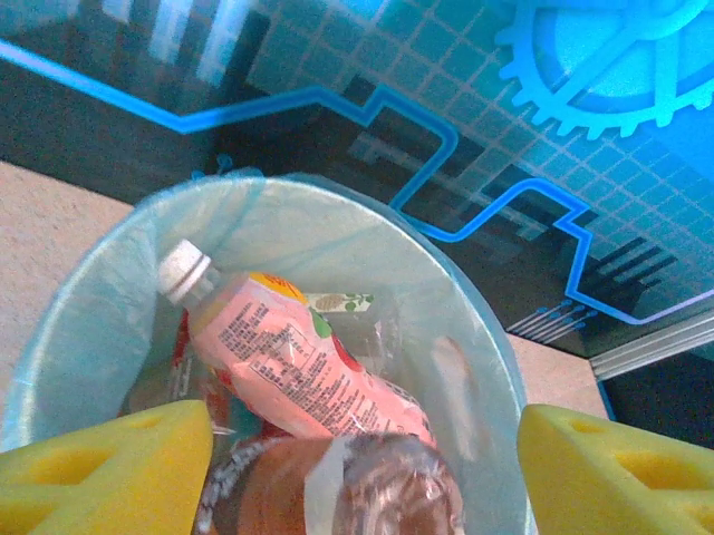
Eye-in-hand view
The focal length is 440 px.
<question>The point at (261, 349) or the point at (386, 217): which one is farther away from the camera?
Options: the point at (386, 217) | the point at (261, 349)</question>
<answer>the point at (386, 217)</answer>
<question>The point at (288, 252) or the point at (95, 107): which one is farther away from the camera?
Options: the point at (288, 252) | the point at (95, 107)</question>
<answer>the point at (95, 107)</answer>
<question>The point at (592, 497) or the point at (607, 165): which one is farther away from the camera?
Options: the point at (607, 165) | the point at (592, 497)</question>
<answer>the point at (607, 165)</answer>
